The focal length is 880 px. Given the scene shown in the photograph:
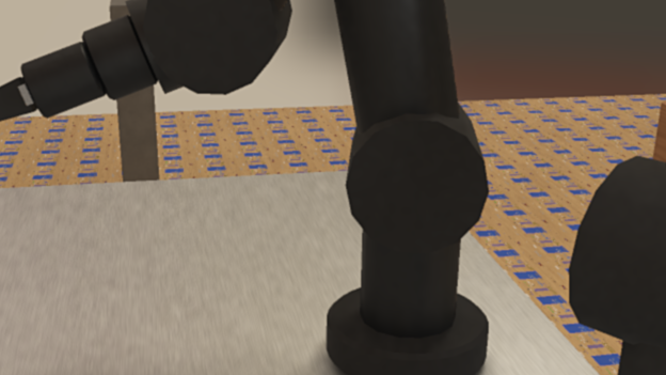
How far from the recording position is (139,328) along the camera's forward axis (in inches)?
31.29

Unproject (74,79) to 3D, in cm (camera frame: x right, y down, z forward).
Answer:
(-20.3, -8.5, 69.6)

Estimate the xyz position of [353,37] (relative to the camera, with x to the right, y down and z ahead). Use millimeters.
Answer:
(15, -110, 649)

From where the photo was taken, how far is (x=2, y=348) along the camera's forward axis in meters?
0.757

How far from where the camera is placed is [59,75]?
0.694 m

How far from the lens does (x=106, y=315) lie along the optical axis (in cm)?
81.7

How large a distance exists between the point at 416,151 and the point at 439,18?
0.322ft

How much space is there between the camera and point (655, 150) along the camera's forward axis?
1.669 m

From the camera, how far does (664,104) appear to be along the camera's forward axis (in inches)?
64.38

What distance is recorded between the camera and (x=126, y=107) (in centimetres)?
279.0

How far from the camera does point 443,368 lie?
2.280 ft

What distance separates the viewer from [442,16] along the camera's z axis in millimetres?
651

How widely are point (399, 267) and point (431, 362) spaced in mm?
79

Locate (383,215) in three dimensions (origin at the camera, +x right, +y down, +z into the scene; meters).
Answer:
(0.038, 0.021, 0.662)
